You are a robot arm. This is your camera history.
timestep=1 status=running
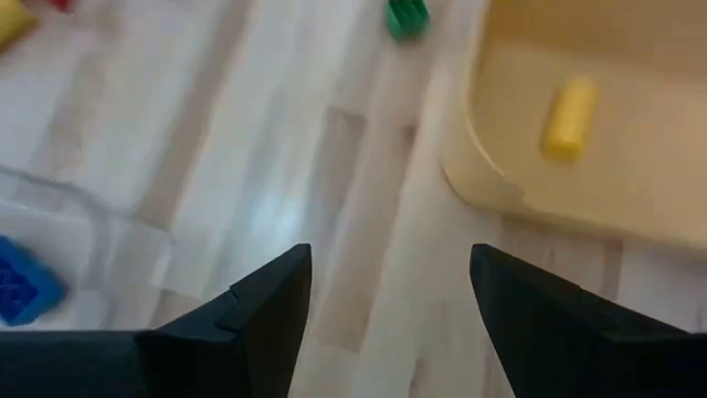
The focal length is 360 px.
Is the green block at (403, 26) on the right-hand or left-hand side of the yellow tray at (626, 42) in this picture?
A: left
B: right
A
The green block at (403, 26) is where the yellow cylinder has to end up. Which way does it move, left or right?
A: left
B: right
A
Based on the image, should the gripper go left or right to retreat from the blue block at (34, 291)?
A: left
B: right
B
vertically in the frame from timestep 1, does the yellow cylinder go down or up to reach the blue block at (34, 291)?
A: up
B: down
B
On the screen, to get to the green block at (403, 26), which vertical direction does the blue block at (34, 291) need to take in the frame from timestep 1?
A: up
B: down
A
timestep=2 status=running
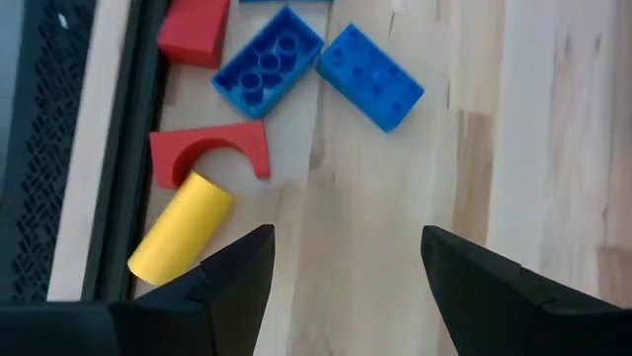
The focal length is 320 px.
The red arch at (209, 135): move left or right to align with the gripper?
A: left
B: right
B
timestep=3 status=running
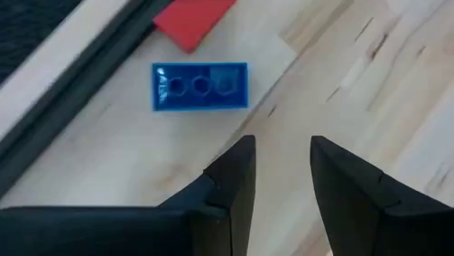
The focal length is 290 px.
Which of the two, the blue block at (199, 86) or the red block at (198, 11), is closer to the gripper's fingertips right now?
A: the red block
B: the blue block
B
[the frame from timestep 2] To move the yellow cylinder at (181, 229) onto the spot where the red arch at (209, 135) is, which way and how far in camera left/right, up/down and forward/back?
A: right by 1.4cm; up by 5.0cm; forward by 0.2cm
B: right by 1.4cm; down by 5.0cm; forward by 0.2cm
A
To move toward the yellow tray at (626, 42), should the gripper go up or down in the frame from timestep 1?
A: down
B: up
B
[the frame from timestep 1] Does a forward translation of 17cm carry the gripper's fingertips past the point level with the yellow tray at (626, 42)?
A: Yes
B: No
B
